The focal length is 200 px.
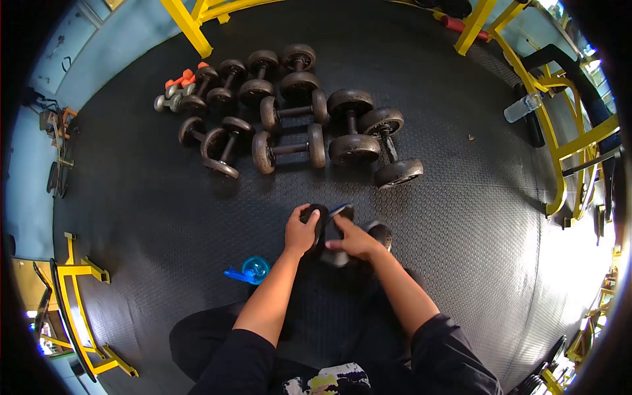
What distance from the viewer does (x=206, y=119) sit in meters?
0.74

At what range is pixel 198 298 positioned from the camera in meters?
0.65

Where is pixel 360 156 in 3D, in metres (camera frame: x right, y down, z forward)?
(0.129, -0.132, 0.599)

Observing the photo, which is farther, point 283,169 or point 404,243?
point 283,169

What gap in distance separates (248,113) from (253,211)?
1.377 ft

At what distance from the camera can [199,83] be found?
0.73 m

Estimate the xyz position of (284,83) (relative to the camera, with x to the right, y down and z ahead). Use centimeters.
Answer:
(-11.8, -41.5, 63.0)

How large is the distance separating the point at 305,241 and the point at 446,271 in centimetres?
55.5

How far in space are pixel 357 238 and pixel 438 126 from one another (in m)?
0.62

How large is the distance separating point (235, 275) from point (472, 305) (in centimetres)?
91.9

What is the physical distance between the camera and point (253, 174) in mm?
714

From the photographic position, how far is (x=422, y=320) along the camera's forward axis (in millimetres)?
312

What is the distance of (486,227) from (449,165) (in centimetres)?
31.6

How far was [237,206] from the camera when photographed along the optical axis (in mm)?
703

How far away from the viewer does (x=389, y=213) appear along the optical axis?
0.67 metres

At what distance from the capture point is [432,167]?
2.216 feet

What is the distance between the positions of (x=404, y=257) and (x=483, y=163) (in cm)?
56.3

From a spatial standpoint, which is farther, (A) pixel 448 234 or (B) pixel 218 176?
(B) pixel 218 176

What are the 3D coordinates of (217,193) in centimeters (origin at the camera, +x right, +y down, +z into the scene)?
(-38.2, -2.5, 71.4)

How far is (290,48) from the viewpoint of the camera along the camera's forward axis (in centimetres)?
64.2
